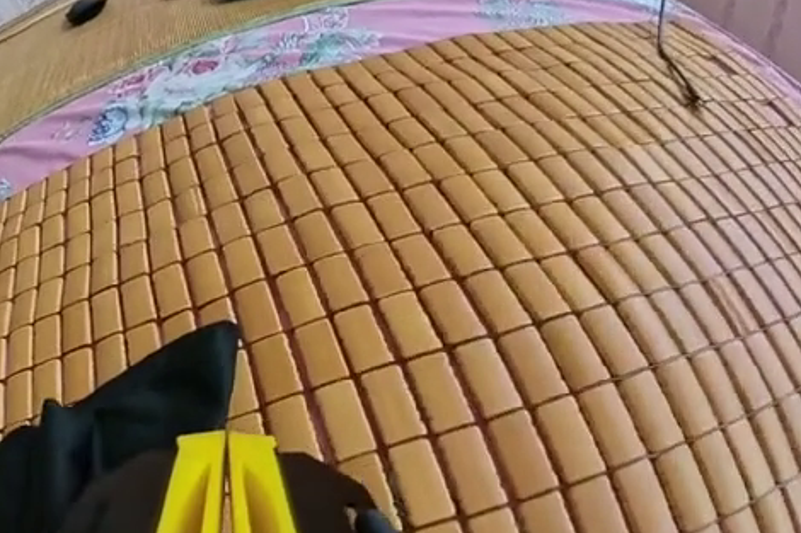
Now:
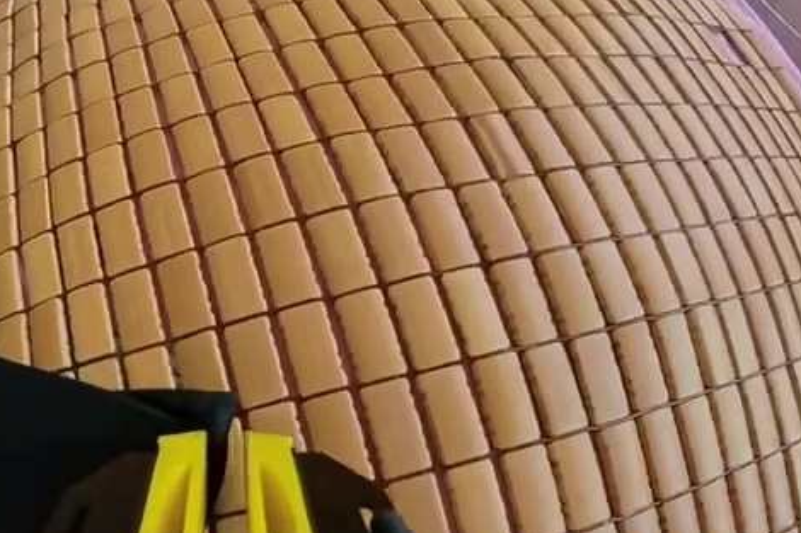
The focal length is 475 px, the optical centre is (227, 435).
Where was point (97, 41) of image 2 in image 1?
[342, 180]
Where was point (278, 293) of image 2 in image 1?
[610, 453]
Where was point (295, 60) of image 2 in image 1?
[555, 220]
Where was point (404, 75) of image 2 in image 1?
[647, 240]
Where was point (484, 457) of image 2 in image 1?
out of view
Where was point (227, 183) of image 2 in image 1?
[538, 341]
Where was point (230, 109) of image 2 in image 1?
[516, 266]
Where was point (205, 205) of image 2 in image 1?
[523, 362]
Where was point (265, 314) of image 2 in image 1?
[602, 473]
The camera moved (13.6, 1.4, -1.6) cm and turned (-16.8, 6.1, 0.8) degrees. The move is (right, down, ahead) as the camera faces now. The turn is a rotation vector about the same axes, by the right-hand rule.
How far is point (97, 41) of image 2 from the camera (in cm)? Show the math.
Match in image 1: (342, 180)
Lens distortion: too large to triangulate
Estimated depth ≈ 25.4 cm
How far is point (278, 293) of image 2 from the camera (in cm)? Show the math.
Match in image 1: (610, 453)
Lens distortion: too large to triangulate
Estimated depth ≈ 20.8 cm
